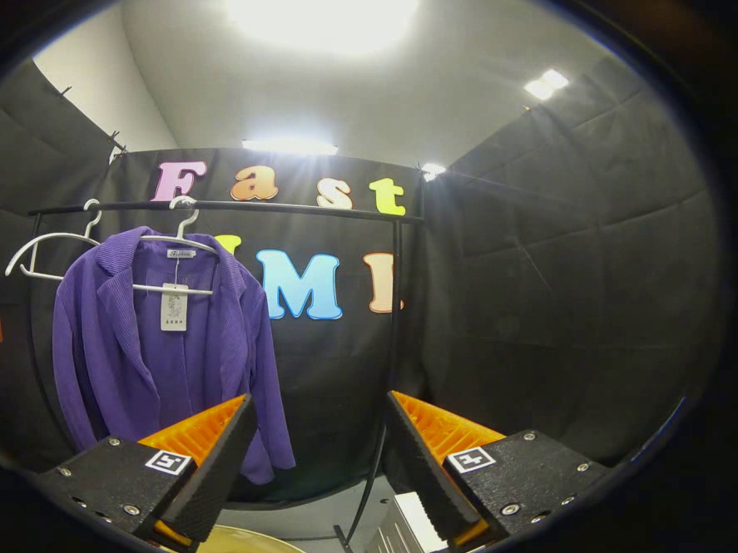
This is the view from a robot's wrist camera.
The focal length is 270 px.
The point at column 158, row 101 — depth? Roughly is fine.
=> 1.27 metres
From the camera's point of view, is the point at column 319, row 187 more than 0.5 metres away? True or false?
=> true
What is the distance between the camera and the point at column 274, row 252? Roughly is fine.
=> 1.06 metres
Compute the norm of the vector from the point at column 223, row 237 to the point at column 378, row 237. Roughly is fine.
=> 0.72 metres
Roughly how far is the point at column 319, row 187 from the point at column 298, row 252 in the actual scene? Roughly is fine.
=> 0.41 metres
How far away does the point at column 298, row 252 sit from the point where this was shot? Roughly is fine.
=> 1.11 metres
